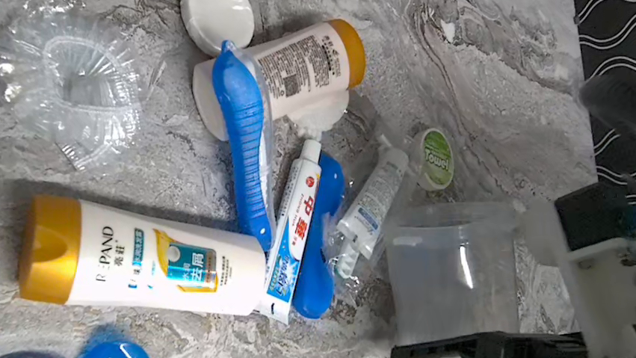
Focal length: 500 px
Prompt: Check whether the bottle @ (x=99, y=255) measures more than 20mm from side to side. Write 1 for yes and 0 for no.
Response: 1

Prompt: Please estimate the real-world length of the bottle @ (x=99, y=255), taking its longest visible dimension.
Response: roughly 118mm

